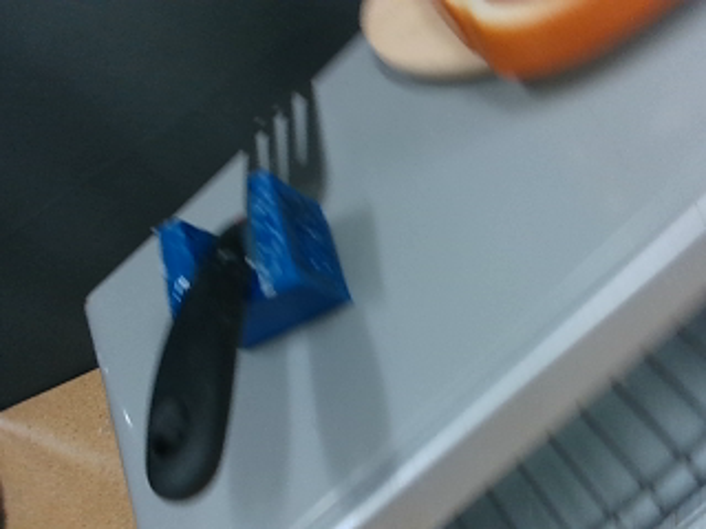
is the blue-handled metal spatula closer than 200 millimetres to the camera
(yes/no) no blue-handled metal spatula in this image
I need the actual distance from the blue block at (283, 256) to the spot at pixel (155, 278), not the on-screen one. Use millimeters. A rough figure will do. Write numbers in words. one hundred twenty-four millimetres
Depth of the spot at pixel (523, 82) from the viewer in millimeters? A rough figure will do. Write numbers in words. two hundred fifty-one millimetres
